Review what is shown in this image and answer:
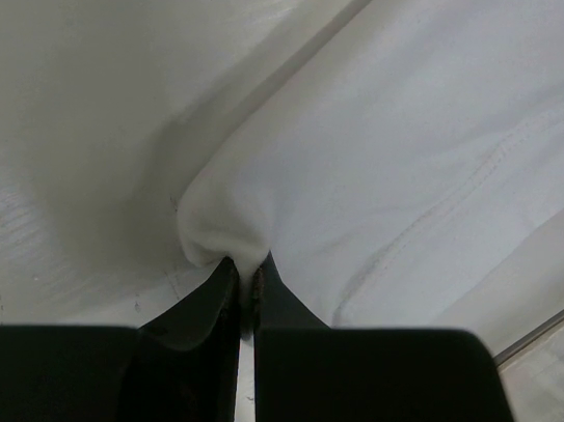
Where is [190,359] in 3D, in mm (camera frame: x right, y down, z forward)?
(-10, 16, 44)

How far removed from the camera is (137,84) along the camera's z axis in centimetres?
10.1

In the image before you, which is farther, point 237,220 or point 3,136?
point 237,220

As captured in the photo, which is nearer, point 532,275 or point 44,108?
point 44,108

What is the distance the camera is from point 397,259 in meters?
0.20

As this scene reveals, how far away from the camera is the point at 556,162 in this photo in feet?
0.72

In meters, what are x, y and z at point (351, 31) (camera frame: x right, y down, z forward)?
(0.020, -0.053, 0.119)

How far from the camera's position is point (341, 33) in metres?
0.12

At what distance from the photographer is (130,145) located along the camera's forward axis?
0.11m

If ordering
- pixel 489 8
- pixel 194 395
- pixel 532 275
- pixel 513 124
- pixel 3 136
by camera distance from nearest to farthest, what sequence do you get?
pixel 194 395 < pixel 3 136 < pixel 489 8 < pixel 513 124 < pixel 532 275

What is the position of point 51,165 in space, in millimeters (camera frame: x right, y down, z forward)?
(-59, -12, 102)

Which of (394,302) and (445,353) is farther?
(394,302)

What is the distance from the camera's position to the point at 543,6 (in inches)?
5.89

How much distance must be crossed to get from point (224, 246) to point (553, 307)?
1.149ft

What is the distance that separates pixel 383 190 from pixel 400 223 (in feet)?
0.09

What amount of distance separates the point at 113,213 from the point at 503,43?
14.8cm

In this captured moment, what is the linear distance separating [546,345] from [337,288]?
31.3cm

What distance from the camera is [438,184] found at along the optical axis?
0.606ft

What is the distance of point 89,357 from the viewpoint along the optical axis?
0.03m

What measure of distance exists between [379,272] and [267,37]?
0.13 metres

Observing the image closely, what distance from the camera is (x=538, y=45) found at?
15.9 cm

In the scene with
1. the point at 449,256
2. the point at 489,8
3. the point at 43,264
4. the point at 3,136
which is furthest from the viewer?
the point at 449,256

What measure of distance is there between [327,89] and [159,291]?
0.292 ft
